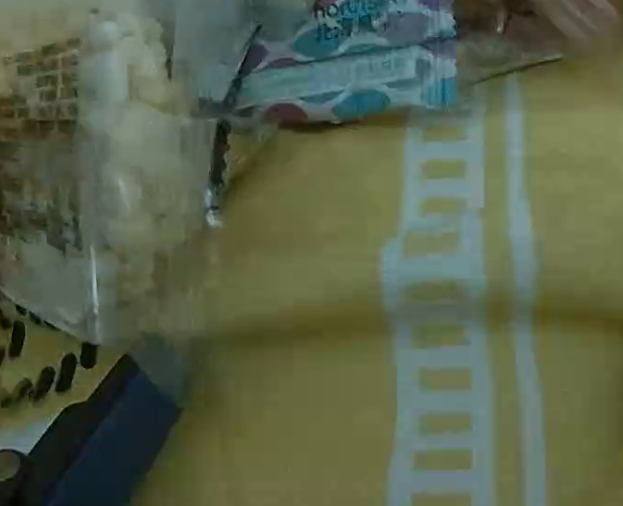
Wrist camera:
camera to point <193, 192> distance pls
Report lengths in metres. Close to 0.127 metres.
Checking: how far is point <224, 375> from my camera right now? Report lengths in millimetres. The camera is 108 millimetres from point <224, 375>.
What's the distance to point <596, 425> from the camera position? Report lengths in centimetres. Estimated at 8.4 centimetres.
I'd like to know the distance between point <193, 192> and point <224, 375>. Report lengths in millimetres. 43 millimetres or so.
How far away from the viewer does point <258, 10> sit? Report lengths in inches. 5.5 inches, roughly.
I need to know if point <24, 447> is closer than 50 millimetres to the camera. No.
